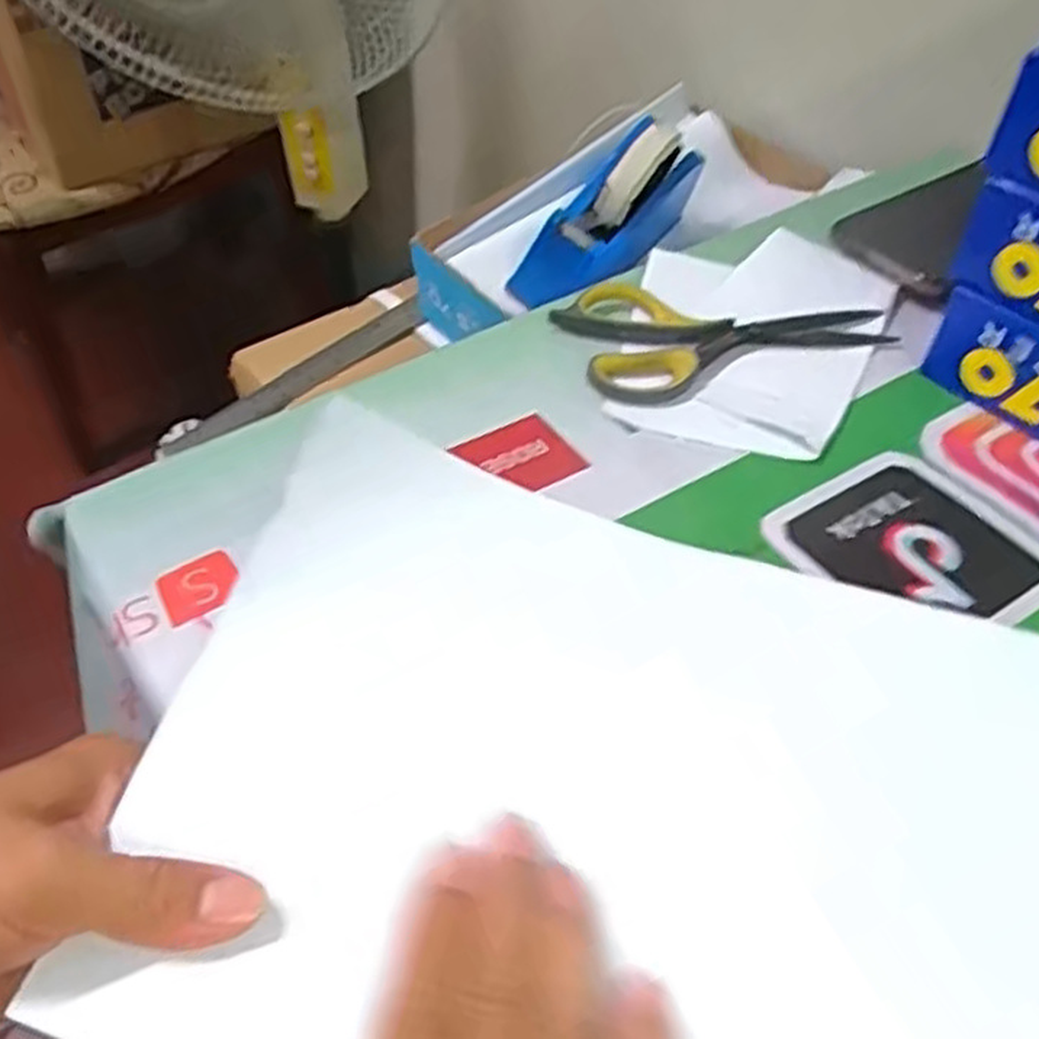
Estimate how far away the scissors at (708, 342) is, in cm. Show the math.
Edge pixels: (554, 309), (888, 344)
Physical span across the view ≈ 17.4 cm
Span in the image = √((888 - 554)² + (344 - 309)²) = 336 px
Focal length ≈ 960 px
Distance = focal length × physical span / span in the image = 960 × 17.4 / 336 = 49.7 cm
